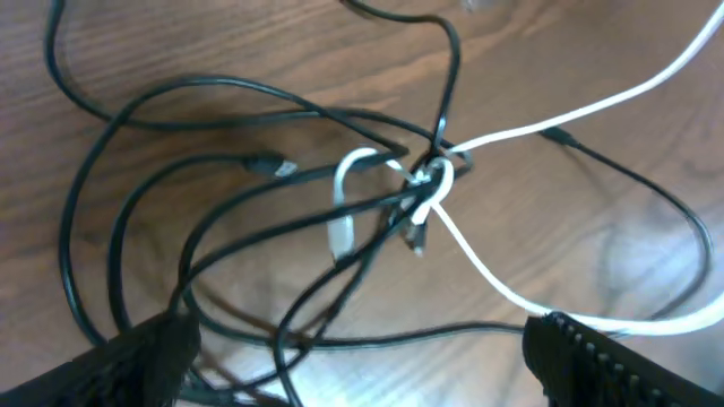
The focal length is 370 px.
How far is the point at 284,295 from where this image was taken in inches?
8.46

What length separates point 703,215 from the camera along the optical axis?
0.352m

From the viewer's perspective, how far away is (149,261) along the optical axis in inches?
7.71

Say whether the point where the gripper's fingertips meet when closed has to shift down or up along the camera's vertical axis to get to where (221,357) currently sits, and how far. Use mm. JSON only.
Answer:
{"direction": "down", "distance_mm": 50}

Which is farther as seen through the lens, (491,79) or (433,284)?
(491,79)

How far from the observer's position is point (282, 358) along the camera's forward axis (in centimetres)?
20.8

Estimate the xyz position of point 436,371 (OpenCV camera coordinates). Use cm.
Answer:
(4.6, 10.8, 23.5)

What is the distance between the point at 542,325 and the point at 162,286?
184mm

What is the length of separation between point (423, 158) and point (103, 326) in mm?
211

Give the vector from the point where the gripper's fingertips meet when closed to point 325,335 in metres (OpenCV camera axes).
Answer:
(-0.023, 0.044, 0.122)

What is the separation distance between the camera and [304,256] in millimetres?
223

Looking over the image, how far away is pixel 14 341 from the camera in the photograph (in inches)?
6.76

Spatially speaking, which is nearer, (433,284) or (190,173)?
(190,173)

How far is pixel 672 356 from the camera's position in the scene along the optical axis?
12.01 inches

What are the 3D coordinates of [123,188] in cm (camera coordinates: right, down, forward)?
(-13.1, -0.9, 19.8)

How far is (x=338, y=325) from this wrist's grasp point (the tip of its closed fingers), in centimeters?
13.3

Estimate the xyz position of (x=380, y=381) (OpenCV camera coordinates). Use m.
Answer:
(0.010, 0.108, 0.223)

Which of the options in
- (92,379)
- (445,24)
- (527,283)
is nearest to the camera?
(92,379)

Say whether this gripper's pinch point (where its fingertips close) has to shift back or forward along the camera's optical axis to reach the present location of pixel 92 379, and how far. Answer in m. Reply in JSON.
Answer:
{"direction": "back", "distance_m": 0.031}

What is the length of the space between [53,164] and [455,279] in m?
0.244

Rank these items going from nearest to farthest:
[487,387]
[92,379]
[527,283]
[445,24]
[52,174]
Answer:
[92,379] → [52,174] → [487,387] → [527,283] → [445,24]

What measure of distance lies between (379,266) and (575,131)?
0.217 meters

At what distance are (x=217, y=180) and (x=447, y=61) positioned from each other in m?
0.194

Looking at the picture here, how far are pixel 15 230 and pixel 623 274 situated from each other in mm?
412

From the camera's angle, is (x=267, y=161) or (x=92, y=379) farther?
(x=267, y=161)

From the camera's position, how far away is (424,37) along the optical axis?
0.284 metres

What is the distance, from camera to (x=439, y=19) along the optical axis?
0.959 feet
